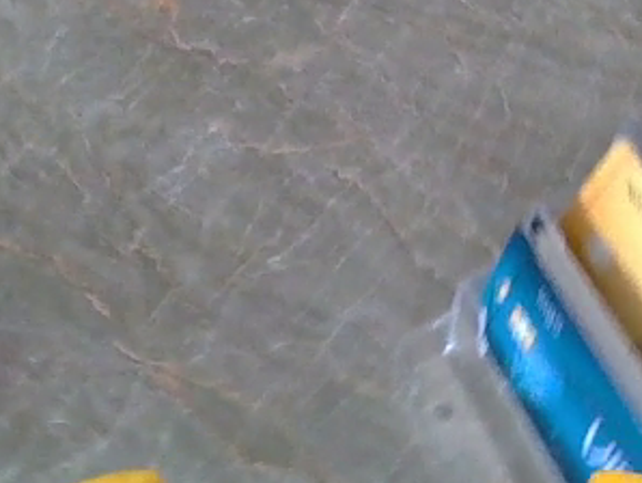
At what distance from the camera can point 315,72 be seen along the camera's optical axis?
35.6 cm

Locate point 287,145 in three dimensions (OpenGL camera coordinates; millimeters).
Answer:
(-13, 39, -342)

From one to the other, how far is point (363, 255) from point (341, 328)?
0.029 m

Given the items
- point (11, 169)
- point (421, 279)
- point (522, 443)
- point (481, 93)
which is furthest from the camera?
point (11, 169)

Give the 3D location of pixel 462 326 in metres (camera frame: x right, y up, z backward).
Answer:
(0.049, -0.029, -0.293)

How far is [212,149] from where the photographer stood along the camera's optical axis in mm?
349

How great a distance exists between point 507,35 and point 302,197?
110 mm

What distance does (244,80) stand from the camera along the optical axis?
36.1cm

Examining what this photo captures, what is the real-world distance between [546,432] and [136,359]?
151 mm

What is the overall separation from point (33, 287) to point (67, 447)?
6.7 centimetres

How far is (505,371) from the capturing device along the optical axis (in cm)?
25.3

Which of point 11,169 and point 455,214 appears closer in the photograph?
point 455,214

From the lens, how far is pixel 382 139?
13.16 inches

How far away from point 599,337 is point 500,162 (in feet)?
0.414

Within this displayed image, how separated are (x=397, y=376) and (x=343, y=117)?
0.111m

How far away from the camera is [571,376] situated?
218 millimetres

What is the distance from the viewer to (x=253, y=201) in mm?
333

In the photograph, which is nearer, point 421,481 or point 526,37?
point 421,481

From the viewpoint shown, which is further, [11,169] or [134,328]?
[11,169]

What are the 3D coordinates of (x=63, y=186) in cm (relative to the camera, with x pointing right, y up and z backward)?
(-10.6, 2.3, -35.5)

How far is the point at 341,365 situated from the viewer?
0.296 meters

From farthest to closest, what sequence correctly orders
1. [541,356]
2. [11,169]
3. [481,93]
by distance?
[11,169]
[481,93]
[541,356]

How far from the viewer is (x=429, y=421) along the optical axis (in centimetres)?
28.1
